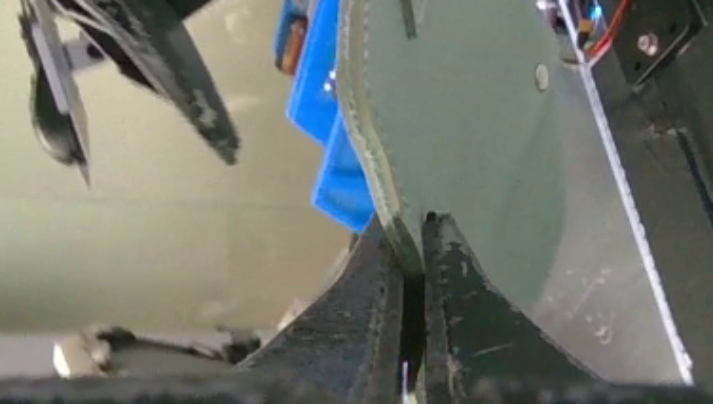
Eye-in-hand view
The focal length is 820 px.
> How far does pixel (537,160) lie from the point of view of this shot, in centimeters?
17.9
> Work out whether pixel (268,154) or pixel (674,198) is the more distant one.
pixel (268,154)
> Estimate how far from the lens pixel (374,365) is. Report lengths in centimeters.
8.0
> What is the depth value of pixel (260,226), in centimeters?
196.8
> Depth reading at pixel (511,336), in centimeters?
8.6
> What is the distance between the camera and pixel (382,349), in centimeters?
8.5
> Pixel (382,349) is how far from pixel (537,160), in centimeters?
10.4
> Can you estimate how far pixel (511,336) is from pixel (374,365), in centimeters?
1.6
